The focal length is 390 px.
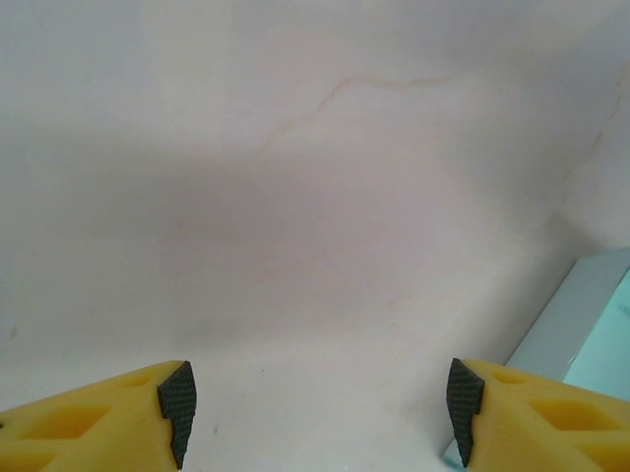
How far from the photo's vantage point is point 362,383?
0.602 ft

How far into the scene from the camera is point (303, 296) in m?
0.187

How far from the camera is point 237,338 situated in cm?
17.4

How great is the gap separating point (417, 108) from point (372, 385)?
0.161 m

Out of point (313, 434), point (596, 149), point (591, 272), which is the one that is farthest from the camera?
point (596, 149)

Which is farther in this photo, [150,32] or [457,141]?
[457,141]

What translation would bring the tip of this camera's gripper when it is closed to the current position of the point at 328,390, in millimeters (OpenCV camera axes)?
(4, 37, 85)

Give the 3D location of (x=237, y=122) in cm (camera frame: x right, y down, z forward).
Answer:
(-4.1, -5.9, 20.2)

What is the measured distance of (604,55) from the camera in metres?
0.294

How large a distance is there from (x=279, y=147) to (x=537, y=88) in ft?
0.633

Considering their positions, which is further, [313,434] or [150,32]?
[150,32]

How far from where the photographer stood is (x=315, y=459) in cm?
17.0

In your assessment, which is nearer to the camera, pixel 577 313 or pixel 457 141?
pixel 577 313

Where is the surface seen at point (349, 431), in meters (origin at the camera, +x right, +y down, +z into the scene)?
(0.016, 0.090, 0.177)

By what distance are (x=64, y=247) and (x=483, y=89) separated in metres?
0.257

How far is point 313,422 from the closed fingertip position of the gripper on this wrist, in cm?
9.4

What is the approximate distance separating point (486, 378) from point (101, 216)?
0.166 metres

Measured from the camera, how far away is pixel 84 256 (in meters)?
0.167

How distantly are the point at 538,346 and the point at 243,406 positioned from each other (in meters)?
0.154

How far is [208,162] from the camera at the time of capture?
0.192 meters

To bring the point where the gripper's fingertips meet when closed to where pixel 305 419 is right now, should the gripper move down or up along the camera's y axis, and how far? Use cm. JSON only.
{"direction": "down", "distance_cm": 4.8}

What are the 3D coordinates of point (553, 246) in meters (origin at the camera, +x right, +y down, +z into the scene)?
(0.146, 0.007, 0.235)

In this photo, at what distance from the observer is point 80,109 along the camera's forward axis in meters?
0.183

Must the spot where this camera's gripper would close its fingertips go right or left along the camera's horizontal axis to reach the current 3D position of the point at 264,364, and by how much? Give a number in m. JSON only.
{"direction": "left", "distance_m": 0.025}

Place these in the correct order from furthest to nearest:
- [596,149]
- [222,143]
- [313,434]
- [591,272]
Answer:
[596,149]
[591,272]
[222,143]
[313,434]

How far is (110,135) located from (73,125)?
17 mm

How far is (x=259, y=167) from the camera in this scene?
19.8 centimetres
